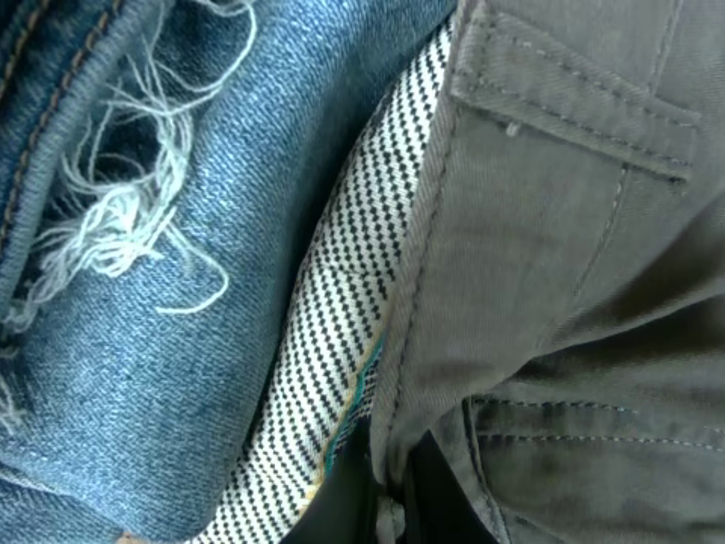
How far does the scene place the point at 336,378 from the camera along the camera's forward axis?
0.251ft

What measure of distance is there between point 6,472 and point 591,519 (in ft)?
0.375

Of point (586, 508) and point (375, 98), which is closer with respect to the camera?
point (375, 98)

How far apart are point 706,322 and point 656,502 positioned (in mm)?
45

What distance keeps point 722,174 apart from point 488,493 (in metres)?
0.083

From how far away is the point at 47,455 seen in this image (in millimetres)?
68

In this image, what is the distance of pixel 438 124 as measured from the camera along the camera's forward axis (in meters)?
0.070

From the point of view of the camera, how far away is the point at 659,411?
0.105 meters

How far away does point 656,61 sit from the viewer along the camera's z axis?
85mm

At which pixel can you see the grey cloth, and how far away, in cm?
(668, 302), 10.1 cm

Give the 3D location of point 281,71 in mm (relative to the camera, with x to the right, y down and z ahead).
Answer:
(-10, -25, 62)

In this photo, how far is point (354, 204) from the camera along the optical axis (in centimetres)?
7.3

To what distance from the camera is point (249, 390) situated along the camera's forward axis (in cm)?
7.4

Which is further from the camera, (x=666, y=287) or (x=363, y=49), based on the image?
(x=666, y=287)

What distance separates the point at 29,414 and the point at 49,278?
19 millimetres

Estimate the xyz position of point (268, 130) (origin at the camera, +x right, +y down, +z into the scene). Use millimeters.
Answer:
(-12, -18, 62)

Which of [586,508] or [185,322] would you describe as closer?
[185,322]

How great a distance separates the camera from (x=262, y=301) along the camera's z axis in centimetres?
7.0
